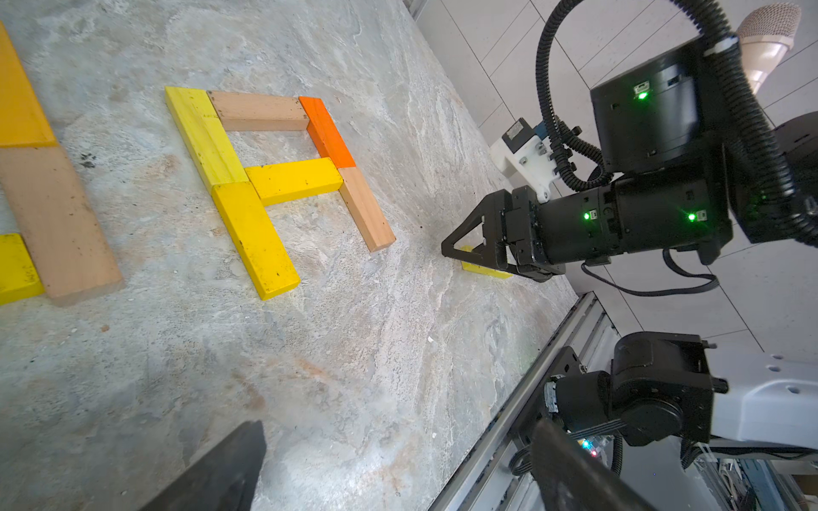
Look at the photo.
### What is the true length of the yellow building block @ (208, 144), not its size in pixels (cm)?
9 centimeters

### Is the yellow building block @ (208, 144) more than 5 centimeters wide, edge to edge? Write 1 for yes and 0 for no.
0

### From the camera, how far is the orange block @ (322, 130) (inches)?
12 inches

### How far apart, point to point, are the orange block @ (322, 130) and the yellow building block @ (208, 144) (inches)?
5 inches

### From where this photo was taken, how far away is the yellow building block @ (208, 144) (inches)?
9 inches

